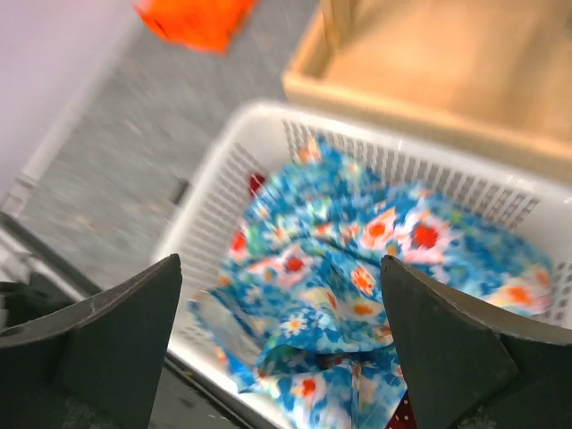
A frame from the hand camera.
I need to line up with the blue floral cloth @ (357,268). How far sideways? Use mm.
66 to the right

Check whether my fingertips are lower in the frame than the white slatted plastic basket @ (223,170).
yes

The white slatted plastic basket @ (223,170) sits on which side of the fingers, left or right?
left

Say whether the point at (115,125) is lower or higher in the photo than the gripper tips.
higher

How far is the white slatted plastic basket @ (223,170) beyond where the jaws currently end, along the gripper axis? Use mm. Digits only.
196

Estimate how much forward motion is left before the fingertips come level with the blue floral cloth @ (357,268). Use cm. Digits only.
7.9

